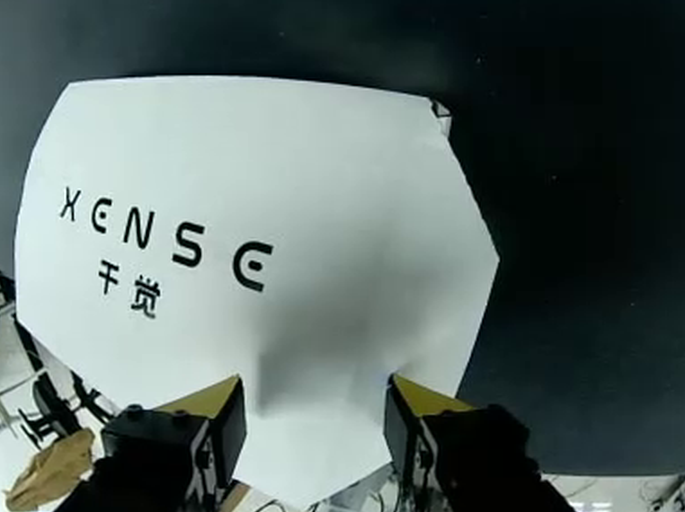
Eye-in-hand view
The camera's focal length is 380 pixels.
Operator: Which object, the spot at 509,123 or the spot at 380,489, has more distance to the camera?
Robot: the spot at 380,489
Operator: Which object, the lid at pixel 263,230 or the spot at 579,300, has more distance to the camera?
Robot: the spot at 579,300
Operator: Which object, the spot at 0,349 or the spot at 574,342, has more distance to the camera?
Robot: the spot at 0,349
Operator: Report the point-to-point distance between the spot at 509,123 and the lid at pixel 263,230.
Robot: 10.1 centimetres
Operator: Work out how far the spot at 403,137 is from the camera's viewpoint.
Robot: 10.8 centimetres
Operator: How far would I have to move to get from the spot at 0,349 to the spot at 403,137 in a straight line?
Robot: 378.2 centimetres
